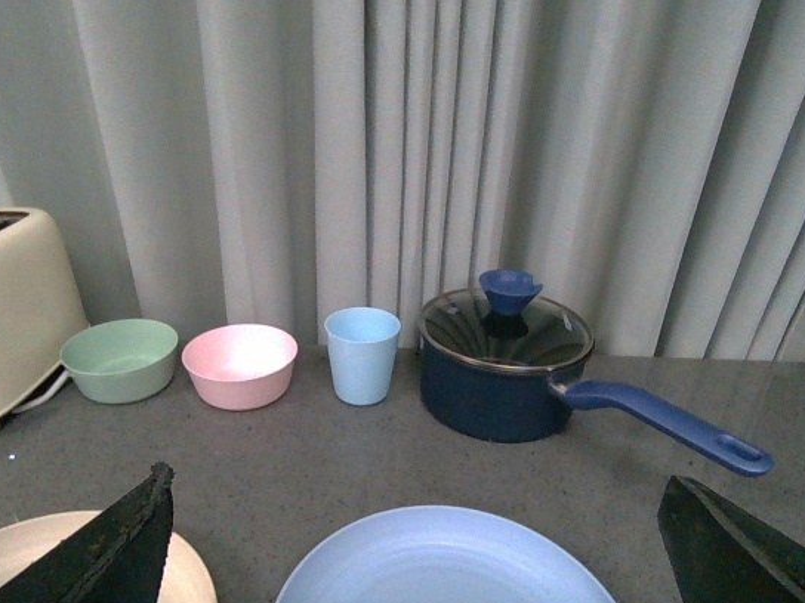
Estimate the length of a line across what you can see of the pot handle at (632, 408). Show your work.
Real span ≈ 17.8 cm
Opposite edges: (550, 376), (774, 464)
Span in pixels = √((774 − 550)² + (464 − 376)²) = 241 px
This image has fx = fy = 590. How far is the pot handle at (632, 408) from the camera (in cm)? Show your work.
Depth = focal length × real span ÷ span in pixels = 590 × 17.8 ÷ 241 = 43.6 cm
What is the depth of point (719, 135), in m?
0.577
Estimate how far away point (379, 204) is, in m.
0.616
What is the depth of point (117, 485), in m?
0.494
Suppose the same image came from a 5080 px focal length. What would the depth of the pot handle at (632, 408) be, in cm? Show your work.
Depth = focal length × real span ÷ span in pixels = 5080 × 17.8 ÷ 241 = 375.2 cm
